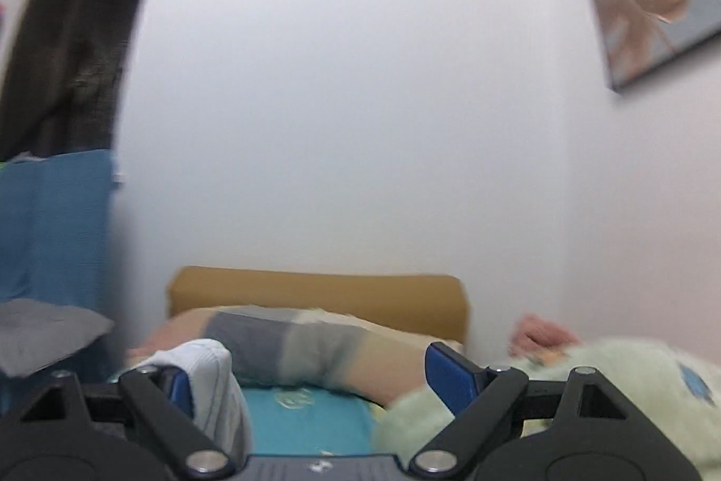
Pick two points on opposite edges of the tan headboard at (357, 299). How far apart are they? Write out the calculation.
True span ≈ 85.7 cm
Edge pixels: (170, 282), (468, 310)
Span in the image = √((468 − 170)² + (310 − 282)²) = 299 px
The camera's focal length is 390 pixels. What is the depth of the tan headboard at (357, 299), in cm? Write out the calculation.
Depth = focal length × true span ÷ span in the image = 390 × 85.7 ÷ 299 = 111.8 cm
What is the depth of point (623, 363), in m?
0.325
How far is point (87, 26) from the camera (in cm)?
133.1
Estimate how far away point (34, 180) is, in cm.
113.1
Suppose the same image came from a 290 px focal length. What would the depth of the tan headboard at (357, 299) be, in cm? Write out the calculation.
Depth = focal length × true span ÷ span in the image = 290 × 85.7 ÷ 299 = 83.1 cm
